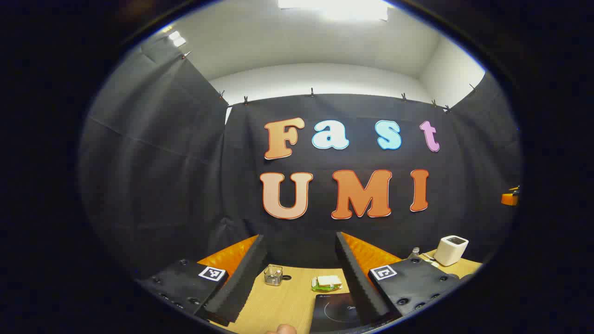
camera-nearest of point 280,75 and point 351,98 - Point 351,98
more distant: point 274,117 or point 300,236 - Point 274,117
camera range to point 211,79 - 227.0 cm
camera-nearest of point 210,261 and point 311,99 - Point 210,261
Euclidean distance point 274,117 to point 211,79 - 276.0 cm
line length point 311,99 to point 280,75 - 166.4 cm
